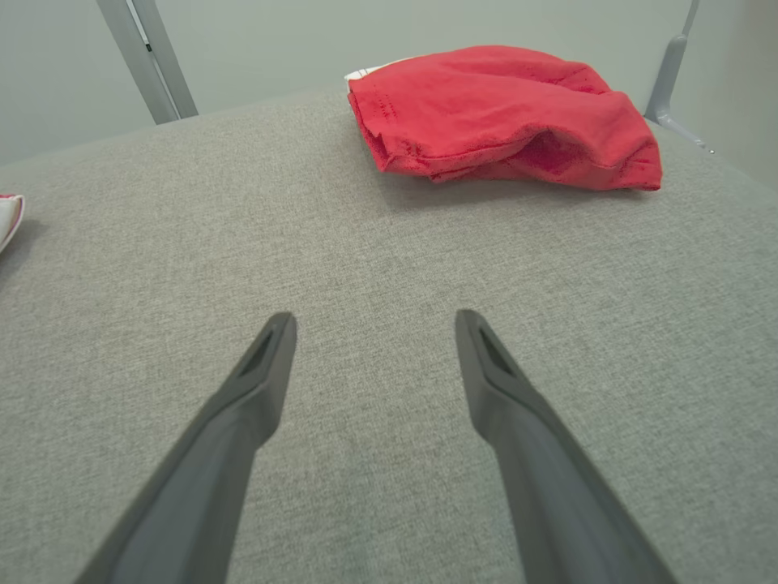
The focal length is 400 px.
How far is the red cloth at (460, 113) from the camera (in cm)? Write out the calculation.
Physical size ~ 16.1 cm
Edges: (353, 108), (645, 123)
Apparent size = sqrt((645 - 353)**2 + (123 - 108)**2) = 292 px
Depth = focal length * physical size / apparent size = 400 * 16.1 / 292 = 22.1 cm
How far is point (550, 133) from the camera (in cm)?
20.0
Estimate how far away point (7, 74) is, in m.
0.570
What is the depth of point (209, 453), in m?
0.067
